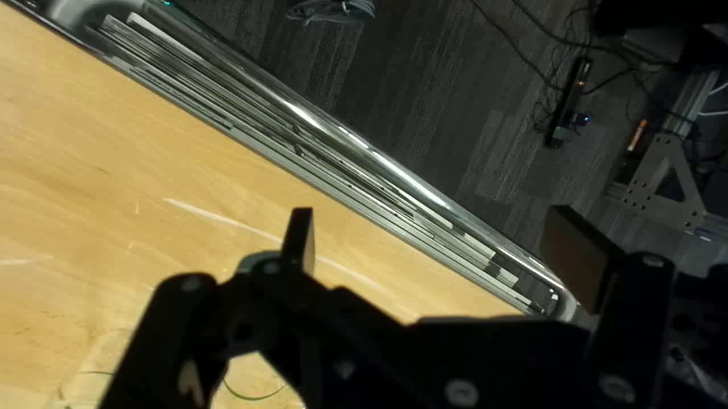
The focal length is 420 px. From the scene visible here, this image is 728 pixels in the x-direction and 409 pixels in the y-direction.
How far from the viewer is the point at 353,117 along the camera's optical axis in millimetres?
1364

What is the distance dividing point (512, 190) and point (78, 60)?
1.539 metres

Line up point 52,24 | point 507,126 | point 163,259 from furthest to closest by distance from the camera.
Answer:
1. point 507,126
2. point 163,259
3. point 52,24

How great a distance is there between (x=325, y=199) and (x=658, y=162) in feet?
6.063

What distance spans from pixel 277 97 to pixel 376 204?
13.5cm

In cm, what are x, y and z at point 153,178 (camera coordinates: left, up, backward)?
(16.5, 2.1, -32.5)

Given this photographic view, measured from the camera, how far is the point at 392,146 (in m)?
1.433

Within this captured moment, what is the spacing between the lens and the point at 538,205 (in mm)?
1680

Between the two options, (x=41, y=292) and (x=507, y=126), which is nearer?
(x=41, y=292)

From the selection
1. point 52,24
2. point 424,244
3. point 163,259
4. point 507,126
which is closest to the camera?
point 52,24

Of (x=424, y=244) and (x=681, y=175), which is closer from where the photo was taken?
(x=424, y=244)

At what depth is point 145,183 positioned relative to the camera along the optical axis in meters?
0.324

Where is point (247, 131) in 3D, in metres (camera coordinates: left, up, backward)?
(0.100, 0.063, -0.355)

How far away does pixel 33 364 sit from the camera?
1.129 feet

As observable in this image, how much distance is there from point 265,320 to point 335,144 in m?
0.302

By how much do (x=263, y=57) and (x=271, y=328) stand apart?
4.131 feet

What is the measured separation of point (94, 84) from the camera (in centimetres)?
30.0

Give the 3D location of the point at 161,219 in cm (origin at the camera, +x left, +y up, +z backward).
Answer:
(16.3, -1.1, -33.4)

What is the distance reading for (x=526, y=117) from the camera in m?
1.549

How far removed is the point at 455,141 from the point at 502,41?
14.57 inches

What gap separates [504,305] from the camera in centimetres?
44.0

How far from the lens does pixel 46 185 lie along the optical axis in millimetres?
309

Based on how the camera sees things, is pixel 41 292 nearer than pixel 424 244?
Yes
